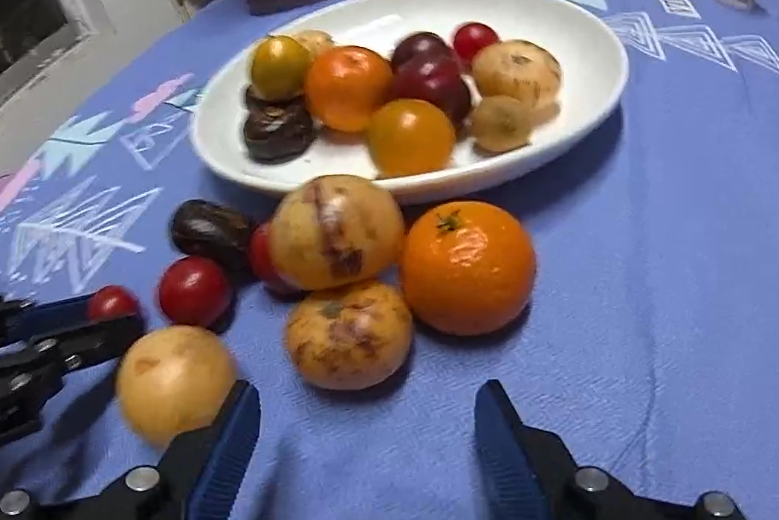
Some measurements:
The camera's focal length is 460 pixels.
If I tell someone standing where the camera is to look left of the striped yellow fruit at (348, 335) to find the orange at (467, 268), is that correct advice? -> no
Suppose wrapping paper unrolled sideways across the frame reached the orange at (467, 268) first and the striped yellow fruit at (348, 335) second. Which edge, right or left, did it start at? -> right
